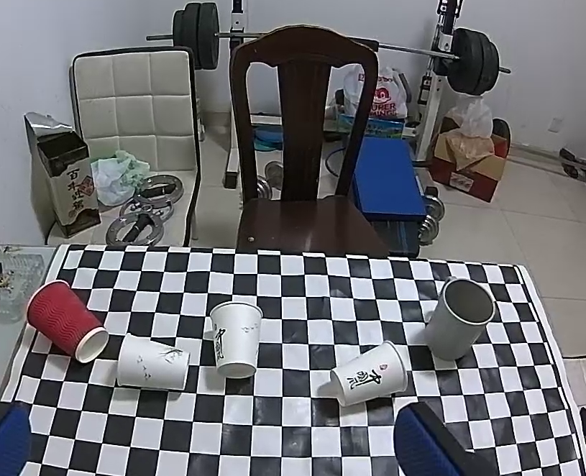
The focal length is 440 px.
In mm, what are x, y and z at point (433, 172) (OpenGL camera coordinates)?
(774, 358, -2325)

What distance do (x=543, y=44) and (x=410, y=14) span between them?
2.933ft

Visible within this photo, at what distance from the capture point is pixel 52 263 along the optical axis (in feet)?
2.342

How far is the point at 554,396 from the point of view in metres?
0.618

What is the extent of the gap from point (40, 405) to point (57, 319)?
0.130 meters

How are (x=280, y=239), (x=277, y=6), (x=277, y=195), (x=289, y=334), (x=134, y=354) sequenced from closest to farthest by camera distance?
(x=134, y=354)
(x=289, y=334)
(x=280, y=239)
(x=277, y=195)
(x=277, y=6)

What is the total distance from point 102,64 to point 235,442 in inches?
48.32

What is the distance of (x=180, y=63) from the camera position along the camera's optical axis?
4.202 ft

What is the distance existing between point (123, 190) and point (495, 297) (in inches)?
42.47

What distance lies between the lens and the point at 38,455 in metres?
0.467

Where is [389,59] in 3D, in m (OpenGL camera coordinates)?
(0.559, 0.977, -2.265)

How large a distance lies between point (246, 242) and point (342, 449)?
81.2 centimetres

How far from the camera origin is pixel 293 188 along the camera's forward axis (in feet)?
4.636

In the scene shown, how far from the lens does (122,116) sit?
4.444 ft

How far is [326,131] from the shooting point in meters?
2.191

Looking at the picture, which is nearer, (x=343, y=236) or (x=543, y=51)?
(x=343, y=236)

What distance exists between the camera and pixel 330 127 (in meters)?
2.192

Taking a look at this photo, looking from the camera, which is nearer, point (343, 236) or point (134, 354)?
point (134, 354)

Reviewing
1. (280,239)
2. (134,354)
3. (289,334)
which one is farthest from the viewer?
(280,239)

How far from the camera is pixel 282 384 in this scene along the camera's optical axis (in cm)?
59.9

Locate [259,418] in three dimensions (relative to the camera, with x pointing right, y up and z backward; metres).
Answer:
(-0.040, -0.241, -0.558)

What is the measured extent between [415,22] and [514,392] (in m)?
2.063

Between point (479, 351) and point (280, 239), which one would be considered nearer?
point (479, 351)
